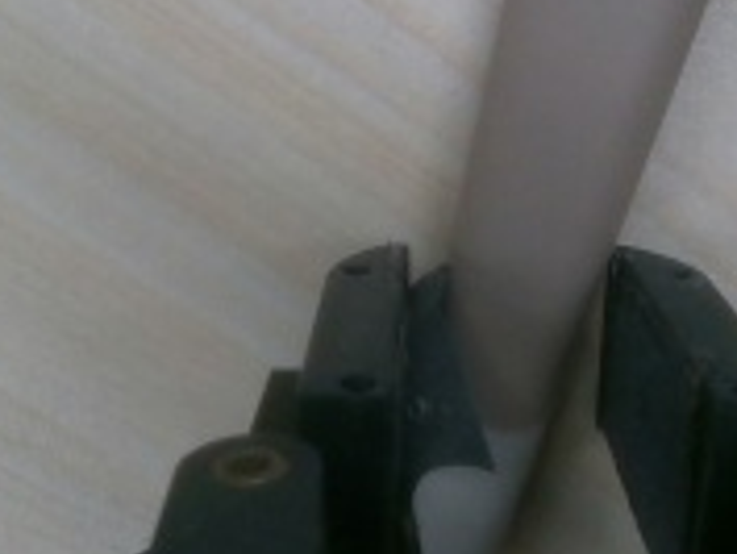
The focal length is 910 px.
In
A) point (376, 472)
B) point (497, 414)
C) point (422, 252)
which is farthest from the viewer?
point (422, 252)

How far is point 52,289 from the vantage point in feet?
0.411

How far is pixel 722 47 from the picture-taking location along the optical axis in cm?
11.3

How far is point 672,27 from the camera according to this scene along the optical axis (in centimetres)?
8.2

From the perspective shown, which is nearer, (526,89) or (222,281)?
(526,89)

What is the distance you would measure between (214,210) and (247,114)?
0.013 m

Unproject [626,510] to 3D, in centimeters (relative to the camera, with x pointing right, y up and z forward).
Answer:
(3.6, -3.2, 12.3)

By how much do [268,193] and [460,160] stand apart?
0.026 meters

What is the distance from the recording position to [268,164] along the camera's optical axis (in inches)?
4.74

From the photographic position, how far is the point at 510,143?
0.088 m

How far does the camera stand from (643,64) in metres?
0.083

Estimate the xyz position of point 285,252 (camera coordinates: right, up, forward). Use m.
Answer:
(-0.011, 0.003, 0.122)

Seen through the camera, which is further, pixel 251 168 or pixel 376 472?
pixel 251 168

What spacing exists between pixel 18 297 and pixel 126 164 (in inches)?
0.94

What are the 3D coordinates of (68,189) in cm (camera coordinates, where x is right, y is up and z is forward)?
(-4.0, 1.2, 12.3)

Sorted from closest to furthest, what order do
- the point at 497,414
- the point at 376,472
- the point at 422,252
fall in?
the point at 376,472 → the point at 497,414 → the point at 422,252

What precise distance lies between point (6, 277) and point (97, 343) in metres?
0.015

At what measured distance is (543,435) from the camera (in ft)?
0.335

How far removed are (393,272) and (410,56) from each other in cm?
3.7

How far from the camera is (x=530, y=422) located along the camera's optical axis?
0.098 metres

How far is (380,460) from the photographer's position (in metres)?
0.074

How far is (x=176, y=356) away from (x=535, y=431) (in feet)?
0.169

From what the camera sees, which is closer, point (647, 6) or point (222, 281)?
point (647, 6)
